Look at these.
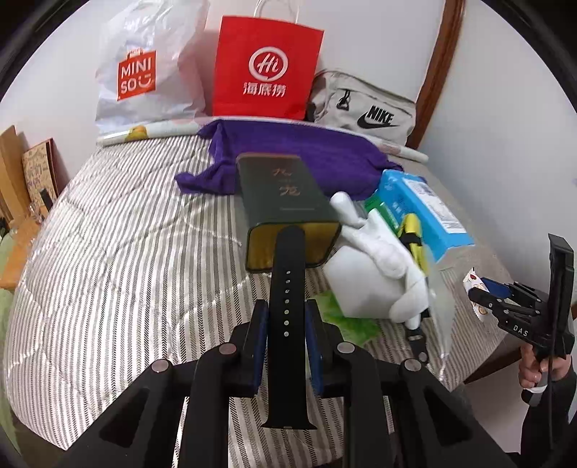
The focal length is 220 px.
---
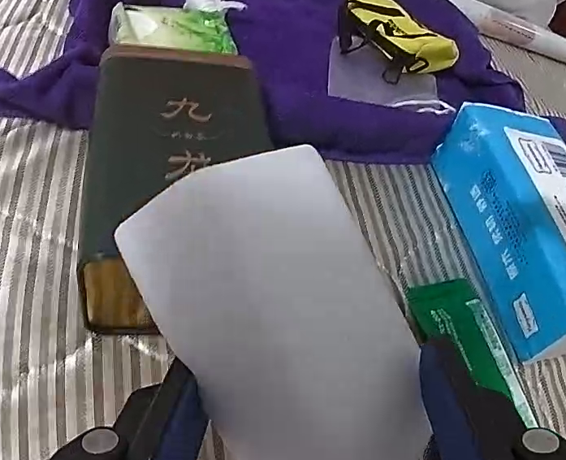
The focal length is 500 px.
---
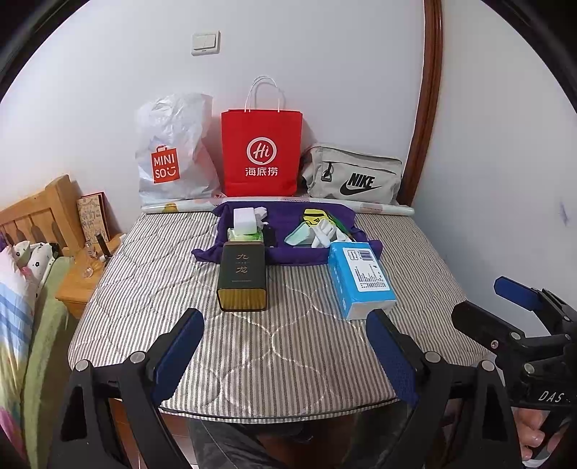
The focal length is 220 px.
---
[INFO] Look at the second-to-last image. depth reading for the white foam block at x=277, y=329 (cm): 9
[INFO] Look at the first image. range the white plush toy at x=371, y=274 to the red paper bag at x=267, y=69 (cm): 47
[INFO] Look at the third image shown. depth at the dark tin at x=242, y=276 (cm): 35
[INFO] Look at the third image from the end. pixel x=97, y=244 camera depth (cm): 18
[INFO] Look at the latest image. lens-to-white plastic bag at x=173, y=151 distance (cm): 49
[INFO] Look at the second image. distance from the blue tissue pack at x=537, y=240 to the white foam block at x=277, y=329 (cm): 20
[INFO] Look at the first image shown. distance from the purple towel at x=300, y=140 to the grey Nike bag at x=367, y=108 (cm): 23
